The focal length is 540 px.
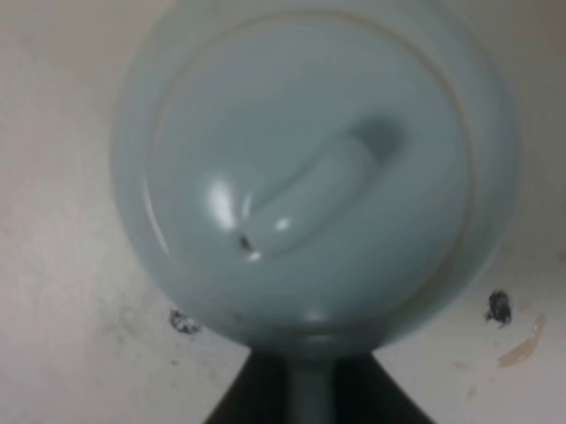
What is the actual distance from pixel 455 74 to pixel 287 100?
0.045 metres

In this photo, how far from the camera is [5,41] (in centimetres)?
15.3

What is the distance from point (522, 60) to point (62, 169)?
132 mm

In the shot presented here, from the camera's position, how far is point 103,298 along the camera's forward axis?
0.543 ft

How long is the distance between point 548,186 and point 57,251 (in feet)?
0.475

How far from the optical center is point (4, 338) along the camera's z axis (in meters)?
0.177

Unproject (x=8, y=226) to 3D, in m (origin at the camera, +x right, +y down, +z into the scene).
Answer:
(-0.083, 0.004, 0.164)

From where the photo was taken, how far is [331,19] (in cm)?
13.7

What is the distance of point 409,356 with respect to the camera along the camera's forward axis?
0.541 feet

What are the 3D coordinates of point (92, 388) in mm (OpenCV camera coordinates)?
(-63, 57, 177)

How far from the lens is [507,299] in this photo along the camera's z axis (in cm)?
15.9

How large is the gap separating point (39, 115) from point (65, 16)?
1.13 inches

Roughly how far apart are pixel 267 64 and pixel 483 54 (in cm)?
5.7

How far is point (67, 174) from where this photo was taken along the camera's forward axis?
15.8cm

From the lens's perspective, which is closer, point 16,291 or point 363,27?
point 363,27

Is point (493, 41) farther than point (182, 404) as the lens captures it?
No

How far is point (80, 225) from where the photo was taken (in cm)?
16.1

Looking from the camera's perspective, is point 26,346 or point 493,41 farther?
point 26,346

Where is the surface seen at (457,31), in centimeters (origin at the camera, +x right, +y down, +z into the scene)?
(4.5, -4.7, 14.2)

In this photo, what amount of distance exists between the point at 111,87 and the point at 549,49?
0.391 feet

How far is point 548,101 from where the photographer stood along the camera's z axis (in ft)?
0.490
